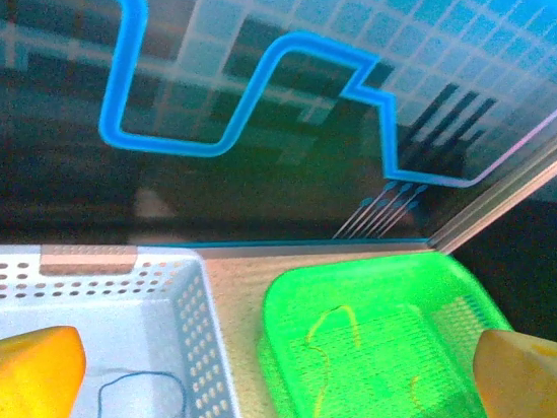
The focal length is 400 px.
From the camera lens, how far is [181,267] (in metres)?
0.396

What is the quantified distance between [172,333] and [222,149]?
0.656 ft

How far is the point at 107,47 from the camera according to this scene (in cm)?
28.3

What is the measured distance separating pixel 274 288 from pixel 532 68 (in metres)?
0.404

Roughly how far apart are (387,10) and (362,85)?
0.078m

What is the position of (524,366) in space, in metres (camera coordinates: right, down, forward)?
(0.048, 0.031, 0.077)

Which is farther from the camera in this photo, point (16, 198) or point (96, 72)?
point (16, 198)

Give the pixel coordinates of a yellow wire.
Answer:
(343,306)

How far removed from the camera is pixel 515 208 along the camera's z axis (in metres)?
0.704

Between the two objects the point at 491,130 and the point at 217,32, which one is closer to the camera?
the point at 217,32

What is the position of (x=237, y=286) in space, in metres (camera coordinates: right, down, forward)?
(-0.051, 0.098, 0.499)

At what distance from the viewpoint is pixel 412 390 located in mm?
517

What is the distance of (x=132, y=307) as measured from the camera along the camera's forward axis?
41.2cm

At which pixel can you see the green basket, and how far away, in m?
(374,264), 0.498 m

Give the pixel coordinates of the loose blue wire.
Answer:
(145,373)

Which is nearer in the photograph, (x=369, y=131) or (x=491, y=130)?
(x=369, y=131)

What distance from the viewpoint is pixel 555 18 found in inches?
16.49

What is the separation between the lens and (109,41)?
28.0 centimetres

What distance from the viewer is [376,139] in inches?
19.11

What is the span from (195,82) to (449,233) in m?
0.621
